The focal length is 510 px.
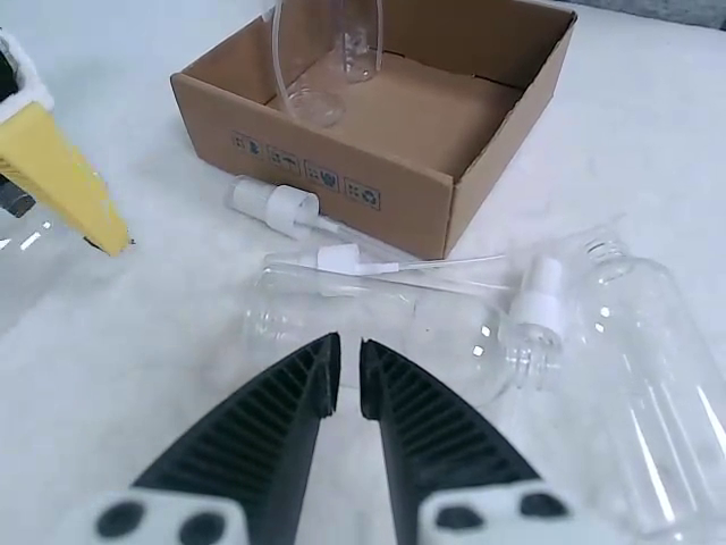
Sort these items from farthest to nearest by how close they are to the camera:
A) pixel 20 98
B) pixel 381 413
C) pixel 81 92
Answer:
pixel 81 92 → pixel 20 98 → pixel 381 413

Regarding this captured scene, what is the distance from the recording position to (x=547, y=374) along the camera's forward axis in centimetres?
21.0

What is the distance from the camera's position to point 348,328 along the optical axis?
0.225 m

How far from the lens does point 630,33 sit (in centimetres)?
36.1

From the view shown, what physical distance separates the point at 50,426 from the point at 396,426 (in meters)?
0.171

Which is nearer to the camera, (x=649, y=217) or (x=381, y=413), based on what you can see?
(x=381, y=413)

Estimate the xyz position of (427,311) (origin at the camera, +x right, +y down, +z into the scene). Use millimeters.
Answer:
(23, 17, 228)

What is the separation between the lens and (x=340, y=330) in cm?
22.4

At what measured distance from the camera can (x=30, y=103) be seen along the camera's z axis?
0.599ft

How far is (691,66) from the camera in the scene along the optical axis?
33.6 centimetres

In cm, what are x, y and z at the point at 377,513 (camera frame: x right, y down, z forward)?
(0.1, 8.6, 18.3)

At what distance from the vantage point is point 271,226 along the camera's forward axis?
25.6 cm

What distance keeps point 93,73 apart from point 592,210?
331 mm

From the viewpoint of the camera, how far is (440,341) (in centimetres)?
22.0

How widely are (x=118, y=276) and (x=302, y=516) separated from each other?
144 millimetres

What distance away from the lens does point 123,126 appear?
12.32 inches

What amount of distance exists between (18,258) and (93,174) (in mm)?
86

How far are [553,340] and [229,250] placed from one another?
157 mm

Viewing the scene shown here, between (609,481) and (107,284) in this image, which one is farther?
(107,284)

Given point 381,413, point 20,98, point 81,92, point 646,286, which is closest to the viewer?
point 381,413

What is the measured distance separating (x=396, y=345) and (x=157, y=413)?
0.101 meters

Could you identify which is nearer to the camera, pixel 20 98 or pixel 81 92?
pixel 20 98

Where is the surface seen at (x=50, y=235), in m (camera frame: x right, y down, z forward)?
(-0.166, -0.019, 0.263)
